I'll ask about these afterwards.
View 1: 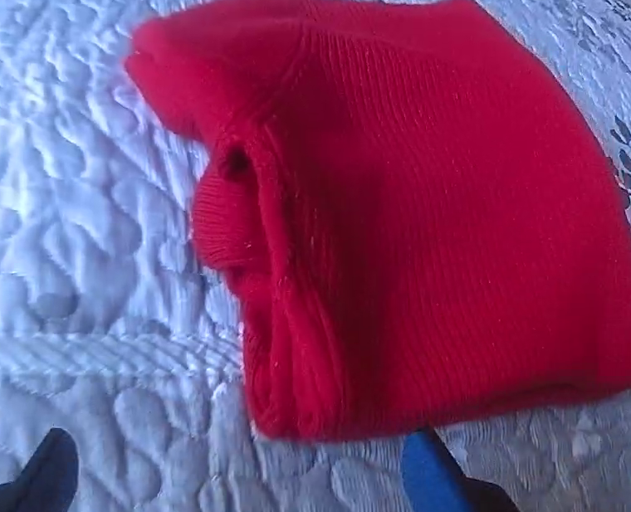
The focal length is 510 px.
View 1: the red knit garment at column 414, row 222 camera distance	19.8 cm
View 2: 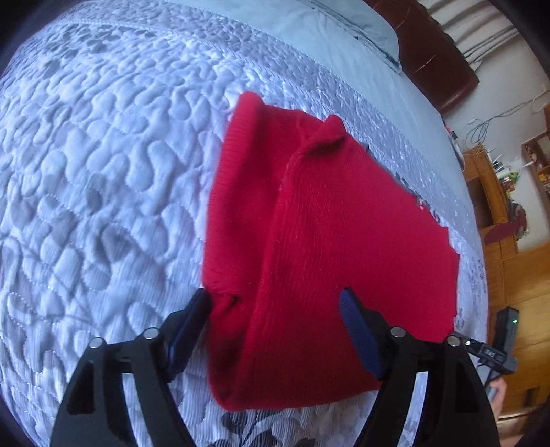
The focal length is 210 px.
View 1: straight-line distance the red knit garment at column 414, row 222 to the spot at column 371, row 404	7.4 cm
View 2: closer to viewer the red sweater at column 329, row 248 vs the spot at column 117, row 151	the spot at column 117, row 151
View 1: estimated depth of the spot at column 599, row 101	37.6 cm
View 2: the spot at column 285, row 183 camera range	14.8 cm
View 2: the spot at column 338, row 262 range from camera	15.2 cm
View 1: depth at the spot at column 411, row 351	18.0 cm
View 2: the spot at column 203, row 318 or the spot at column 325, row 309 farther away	the spot at column 325, row 309
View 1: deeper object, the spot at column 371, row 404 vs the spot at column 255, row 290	the spot at column 255, row 290
